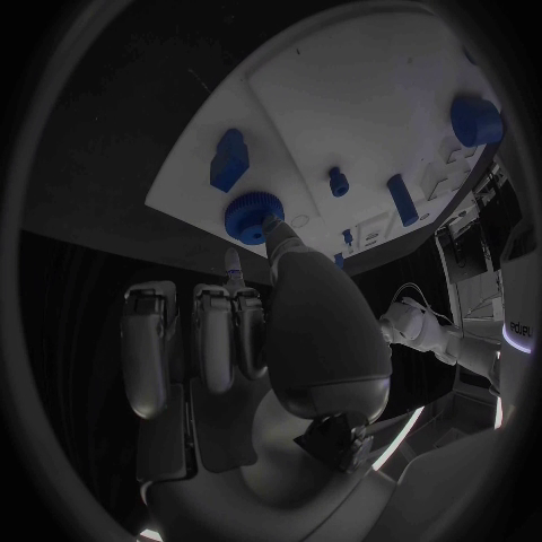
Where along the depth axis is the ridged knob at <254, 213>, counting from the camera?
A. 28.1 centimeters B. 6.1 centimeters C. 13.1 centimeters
C
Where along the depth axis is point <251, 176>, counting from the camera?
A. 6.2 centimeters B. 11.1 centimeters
B
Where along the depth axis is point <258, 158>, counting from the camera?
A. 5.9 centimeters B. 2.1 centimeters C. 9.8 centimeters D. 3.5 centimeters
C
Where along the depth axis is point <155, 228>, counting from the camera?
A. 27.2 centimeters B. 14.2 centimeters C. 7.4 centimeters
B
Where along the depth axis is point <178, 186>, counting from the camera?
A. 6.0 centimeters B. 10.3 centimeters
B
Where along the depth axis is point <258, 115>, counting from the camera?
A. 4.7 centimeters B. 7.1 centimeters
B
